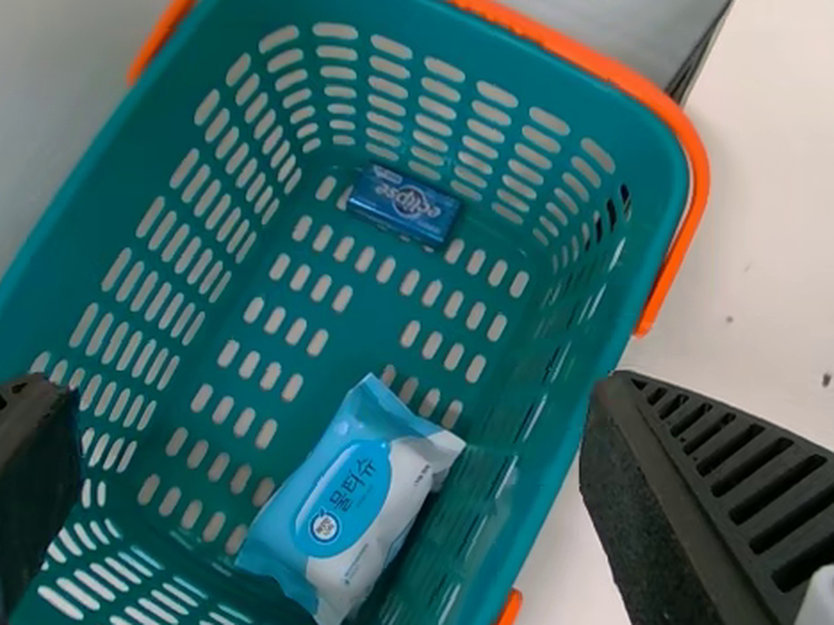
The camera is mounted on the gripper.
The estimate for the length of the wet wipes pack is 14 cm.
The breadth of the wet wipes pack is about 8 cm.
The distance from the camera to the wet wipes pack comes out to 43 cm.
